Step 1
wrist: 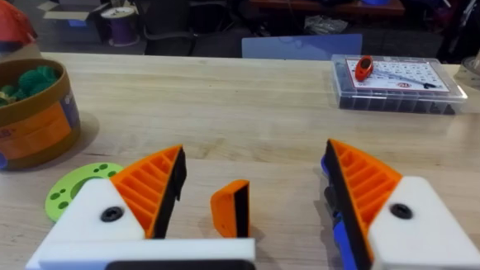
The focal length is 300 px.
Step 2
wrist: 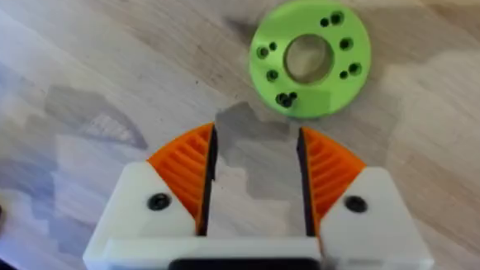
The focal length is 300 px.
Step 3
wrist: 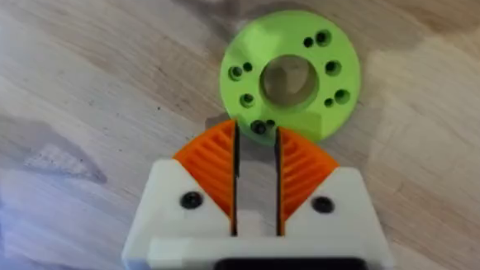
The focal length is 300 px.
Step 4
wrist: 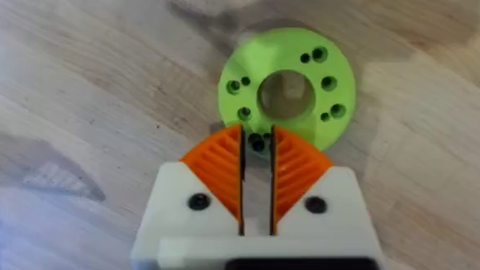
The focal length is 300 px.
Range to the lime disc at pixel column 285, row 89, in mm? Approximately 212 mm.
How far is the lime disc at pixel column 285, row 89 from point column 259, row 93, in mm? Approximately 21 mm.
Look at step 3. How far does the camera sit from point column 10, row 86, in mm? Approximately 234 mm.
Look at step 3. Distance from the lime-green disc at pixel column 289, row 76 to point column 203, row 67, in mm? Approximately 62 mm.
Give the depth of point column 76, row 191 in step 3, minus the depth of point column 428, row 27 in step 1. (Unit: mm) -2834 mm.
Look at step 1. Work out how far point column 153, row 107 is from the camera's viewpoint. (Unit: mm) Approximately 512 mm.
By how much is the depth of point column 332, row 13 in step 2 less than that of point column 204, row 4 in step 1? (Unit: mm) 1633 mm.
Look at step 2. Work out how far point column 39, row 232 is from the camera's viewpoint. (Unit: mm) Approximately 334 mm.
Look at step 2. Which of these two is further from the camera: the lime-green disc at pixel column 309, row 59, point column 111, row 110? Point column 111, row 110.
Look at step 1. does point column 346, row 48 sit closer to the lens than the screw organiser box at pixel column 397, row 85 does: No.
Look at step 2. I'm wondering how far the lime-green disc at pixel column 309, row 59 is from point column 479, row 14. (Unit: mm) Approximately 127 mm.
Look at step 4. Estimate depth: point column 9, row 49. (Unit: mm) Approximately 228 mm.
